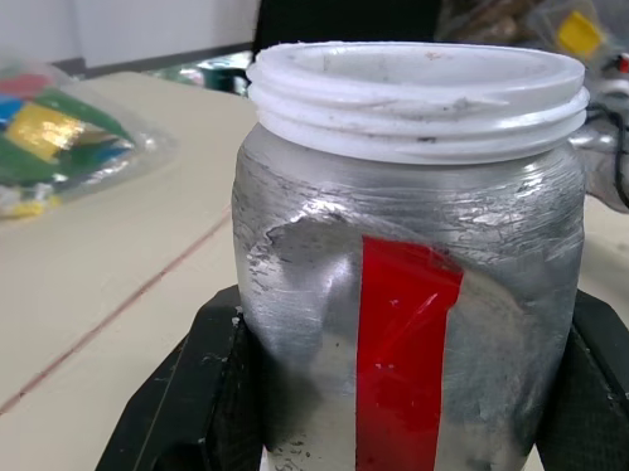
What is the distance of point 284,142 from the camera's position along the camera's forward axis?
63mm

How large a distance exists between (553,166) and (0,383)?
267 mm

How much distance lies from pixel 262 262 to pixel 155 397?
0.072 ft

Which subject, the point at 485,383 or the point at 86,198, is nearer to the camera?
the point at 485,383

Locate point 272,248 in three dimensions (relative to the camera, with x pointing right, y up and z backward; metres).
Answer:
(-0.005, -0.002, -0.065)

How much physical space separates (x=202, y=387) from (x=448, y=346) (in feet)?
0.103

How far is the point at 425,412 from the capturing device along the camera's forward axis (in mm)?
64

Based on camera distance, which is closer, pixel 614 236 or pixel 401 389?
pixel 401 389

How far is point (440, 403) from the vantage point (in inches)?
2.47

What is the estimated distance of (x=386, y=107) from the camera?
0.177ft

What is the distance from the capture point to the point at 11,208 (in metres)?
0.361

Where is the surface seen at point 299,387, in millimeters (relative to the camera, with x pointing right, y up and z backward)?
(-2, -21, -69)

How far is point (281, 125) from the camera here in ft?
0.200

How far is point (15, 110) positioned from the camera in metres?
0.397

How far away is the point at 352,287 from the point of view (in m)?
0.061

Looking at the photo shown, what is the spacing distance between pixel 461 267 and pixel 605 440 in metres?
0.029

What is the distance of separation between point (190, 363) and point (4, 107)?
412 mm

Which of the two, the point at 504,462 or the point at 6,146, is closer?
the point at 504,462

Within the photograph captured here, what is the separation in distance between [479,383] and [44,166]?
1.291ft

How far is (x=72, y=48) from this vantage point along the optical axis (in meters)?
0.710

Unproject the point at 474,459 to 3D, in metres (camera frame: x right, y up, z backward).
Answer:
(0.022, -0.031, -0.067)
